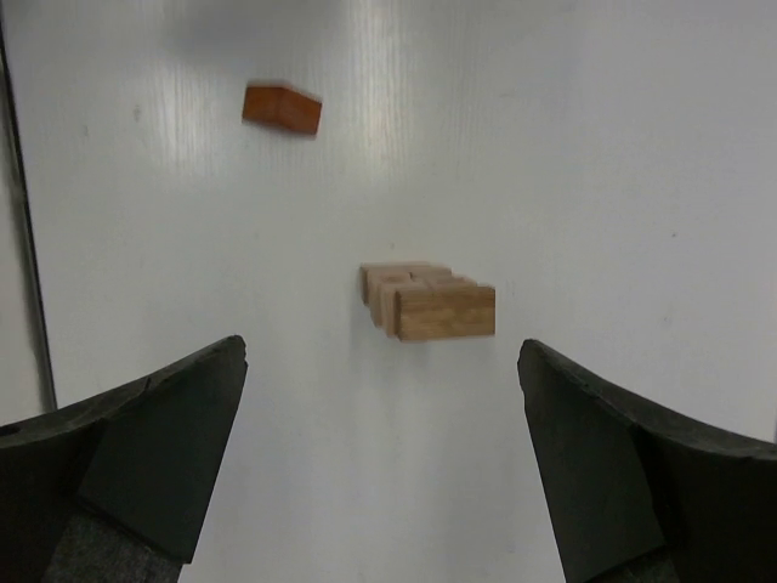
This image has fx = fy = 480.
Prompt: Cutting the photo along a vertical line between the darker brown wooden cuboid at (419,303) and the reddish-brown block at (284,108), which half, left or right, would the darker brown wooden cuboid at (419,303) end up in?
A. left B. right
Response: B.

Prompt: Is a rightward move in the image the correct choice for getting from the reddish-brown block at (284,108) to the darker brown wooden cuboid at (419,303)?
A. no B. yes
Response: B.

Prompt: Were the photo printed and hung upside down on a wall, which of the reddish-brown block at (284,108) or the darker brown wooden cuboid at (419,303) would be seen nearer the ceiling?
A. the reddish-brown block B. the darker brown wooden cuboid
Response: B.

